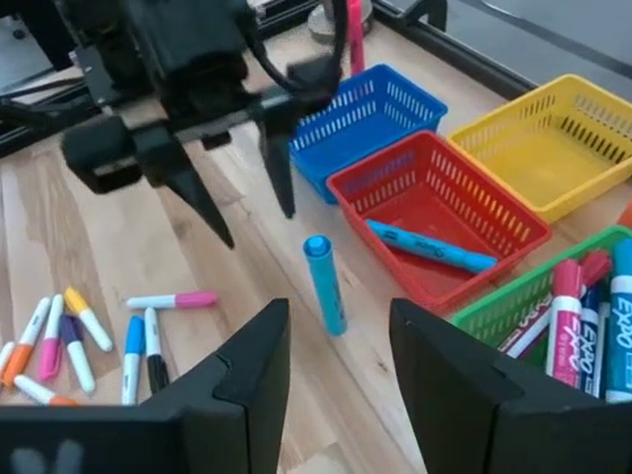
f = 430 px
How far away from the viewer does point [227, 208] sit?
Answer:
45.7 centimeters
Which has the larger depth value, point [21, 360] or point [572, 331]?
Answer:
Point [21, 360]
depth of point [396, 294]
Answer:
36.9 centimeters
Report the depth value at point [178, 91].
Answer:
25.7 centimeters
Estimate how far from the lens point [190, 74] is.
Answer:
24.7 centimeters
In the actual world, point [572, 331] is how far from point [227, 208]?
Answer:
32.9 centimeters
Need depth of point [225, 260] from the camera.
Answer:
41.7 centimeters
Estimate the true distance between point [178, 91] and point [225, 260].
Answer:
19.5 centimeters
